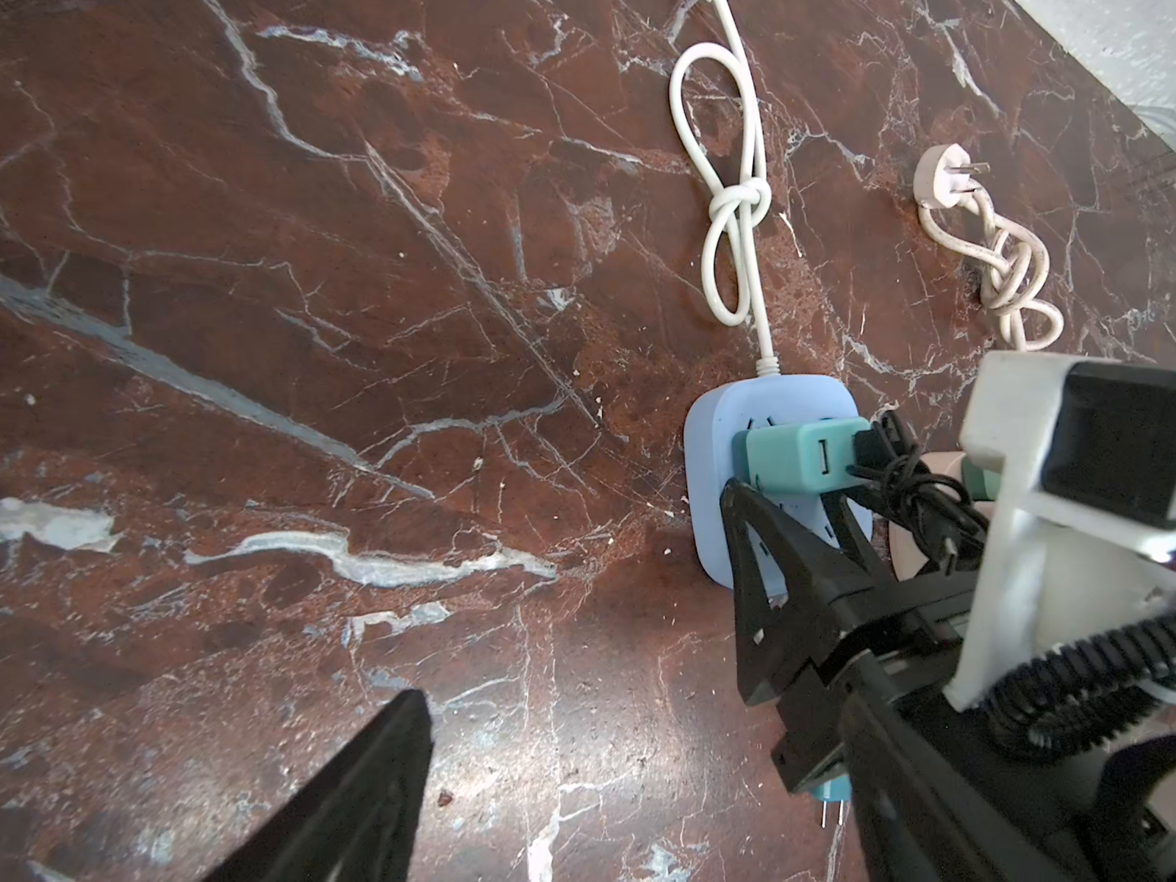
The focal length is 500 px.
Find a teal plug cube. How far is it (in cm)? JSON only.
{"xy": [802, 454], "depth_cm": 18.7}
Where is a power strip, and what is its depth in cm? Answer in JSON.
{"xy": [777, 399], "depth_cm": 24.1}
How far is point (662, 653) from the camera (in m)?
0.237
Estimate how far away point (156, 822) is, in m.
0.156
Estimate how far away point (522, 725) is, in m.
0.206
